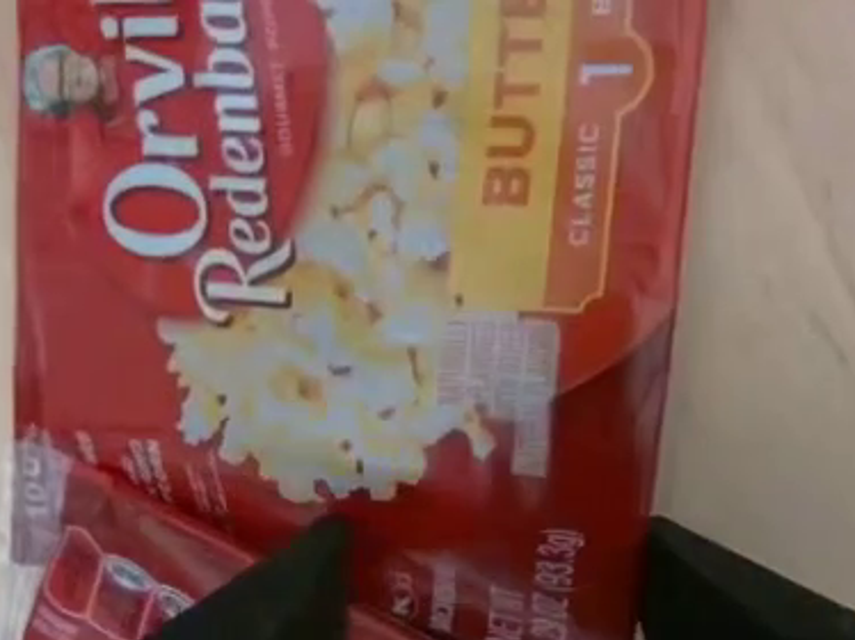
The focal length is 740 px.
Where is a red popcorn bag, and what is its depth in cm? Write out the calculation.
Position in the image: (353, 186)
Opposite edges: (19, 332), (668, 340)
Size in the image = √((668 − 19)² + (340 − 332)²) = 649 px
Real size ≈ 9.5 cm
Distance = focal length × real size / size in the image = 740 × 9.5 / 649 = 10.8 cm
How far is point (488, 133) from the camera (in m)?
0.095
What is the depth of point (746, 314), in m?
0.103
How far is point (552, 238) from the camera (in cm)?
9.5
